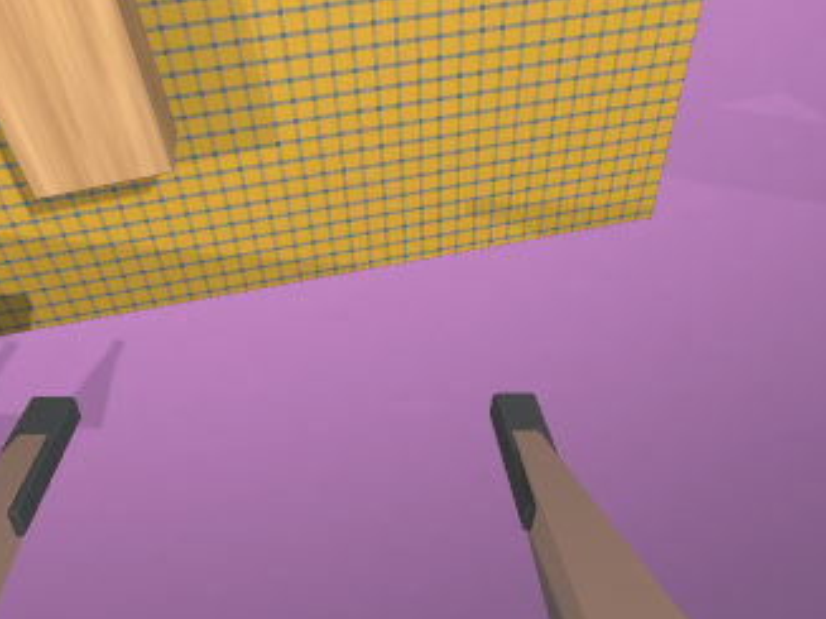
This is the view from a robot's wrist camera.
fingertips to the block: left: 0.08 meters, up: 0.06 meters, forward: 0.10 meters
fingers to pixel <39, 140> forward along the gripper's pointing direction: 0.10 meters
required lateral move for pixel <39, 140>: left
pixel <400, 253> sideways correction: right: 0.05 meters
